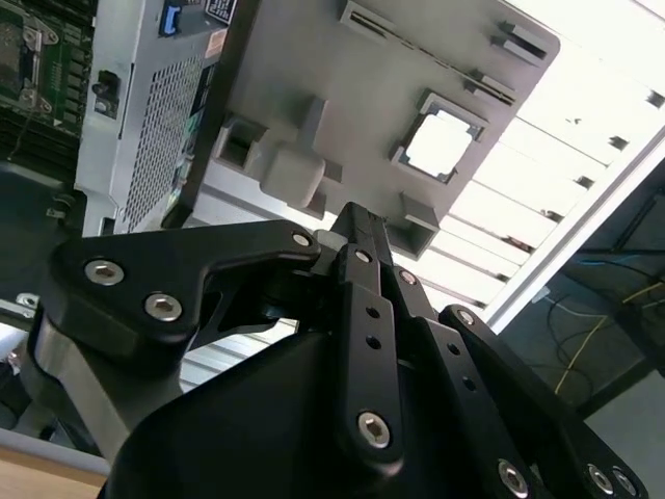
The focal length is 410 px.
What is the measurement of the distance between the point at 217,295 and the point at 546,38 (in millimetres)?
304

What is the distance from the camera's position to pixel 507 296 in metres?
0.44

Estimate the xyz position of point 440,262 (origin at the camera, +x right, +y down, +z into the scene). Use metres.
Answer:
(0.111, 0.015, 0.418)

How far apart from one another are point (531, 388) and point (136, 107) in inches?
7.73

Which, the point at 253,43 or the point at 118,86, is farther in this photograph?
the point at 253,43

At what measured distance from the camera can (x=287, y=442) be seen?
63 millimetres

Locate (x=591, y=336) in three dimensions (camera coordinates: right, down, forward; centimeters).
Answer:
(97.1, 33.1, 151.5)

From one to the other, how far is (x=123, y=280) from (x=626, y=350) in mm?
1919

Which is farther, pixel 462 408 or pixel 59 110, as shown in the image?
pixel 59 110

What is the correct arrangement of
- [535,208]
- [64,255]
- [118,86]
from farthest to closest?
[535,208] > [118,86] > [64,255]

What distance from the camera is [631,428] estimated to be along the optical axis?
61.35 inches

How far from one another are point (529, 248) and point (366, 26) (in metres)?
0.26

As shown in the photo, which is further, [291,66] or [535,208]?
[535,208]

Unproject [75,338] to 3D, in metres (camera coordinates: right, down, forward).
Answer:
(-0.044, 0.016, 0.069)

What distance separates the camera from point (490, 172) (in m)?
0.36

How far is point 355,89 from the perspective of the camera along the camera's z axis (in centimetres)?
32.7

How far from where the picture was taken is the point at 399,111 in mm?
334

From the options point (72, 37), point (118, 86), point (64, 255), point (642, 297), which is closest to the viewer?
point (64, 255)

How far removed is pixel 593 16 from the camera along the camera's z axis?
0.30 metres

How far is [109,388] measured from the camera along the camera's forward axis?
2.58 inches

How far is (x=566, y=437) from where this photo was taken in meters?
0.09

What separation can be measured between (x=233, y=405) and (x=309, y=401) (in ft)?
0.04

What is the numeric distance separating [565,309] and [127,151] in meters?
1.58
